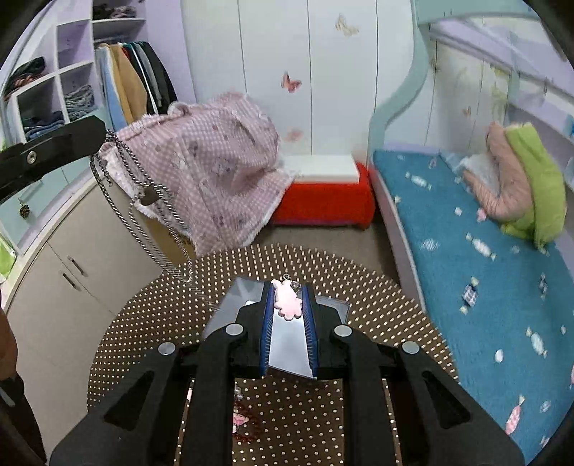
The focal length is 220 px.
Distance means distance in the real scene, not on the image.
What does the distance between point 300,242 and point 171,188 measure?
0.825 meters

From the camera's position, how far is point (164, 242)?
109.0 cm

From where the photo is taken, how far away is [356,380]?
0.052 meters

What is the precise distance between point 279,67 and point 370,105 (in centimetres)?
59.2

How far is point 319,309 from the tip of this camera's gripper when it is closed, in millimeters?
38

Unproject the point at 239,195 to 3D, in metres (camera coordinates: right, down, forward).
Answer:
(-0.240, -0.197, 1.109)

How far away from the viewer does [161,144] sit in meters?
0.652

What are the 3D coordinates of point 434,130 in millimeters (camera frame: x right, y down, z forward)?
(988, -692, 1121)

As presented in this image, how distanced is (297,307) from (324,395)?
0.174m

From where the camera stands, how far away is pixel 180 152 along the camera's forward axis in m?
0.669

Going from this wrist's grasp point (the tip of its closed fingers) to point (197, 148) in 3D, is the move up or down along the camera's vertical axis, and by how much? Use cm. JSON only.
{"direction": "up", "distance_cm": 35.0}

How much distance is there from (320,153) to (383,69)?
0.719m

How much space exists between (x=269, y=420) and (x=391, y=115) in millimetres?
1494

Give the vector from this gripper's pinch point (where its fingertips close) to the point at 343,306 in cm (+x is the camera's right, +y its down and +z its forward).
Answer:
(6.1, 4.3, 9.9)

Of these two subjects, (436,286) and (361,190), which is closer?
(436,286)

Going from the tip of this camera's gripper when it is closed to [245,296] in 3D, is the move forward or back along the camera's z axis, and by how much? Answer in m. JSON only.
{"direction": "forward", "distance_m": 0.119}

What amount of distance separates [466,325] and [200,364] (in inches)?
29.08

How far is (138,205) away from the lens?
82.7 cm

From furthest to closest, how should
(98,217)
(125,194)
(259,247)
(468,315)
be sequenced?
(125,194)
(98,217)
(468,315)
(259,247)

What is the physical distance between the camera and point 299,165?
1.293 m

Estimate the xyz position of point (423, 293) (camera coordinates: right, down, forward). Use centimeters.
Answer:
(44.3, 19.2, 59.7)

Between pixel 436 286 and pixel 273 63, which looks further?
pixel 273 63

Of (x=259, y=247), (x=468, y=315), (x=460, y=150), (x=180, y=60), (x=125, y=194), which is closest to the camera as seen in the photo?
(x=259, y=247)

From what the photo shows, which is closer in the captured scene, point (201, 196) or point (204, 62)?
point (201, 196)

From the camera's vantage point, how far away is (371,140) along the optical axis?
1.259 meters

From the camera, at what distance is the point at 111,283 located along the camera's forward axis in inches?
30.28

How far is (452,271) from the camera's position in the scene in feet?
2.002
